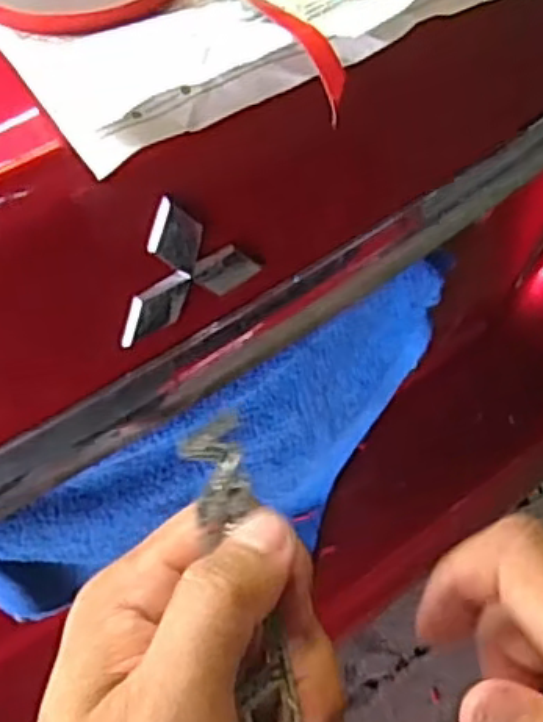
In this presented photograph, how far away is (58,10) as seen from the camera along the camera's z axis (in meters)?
0.45

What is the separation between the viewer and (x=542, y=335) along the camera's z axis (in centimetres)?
92.2

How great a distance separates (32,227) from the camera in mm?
423

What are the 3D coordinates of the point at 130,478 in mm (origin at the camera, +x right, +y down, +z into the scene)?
(-100, 85, 629)

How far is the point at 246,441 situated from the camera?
66.7 cm

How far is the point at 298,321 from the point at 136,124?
0.705ft

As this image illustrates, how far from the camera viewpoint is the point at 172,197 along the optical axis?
1.507ft

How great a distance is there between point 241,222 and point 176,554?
11.67 inches

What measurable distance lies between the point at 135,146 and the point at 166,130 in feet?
0.06

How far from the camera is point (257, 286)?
537mm

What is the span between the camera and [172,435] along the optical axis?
0.61 meters

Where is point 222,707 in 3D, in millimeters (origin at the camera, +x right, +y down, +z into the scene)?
(-11, 82, 204)

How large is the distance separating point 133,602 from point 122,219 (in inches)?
10.03

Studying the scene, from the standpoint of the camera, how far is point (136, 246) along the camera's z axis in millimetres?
464

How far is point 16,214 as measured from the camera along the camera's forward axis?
415mm

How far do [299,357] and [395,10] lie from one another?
27.3cm

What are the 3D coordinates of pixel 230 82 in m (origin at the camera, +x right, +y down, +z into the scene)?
(-0.019, -0.134, 0.426)
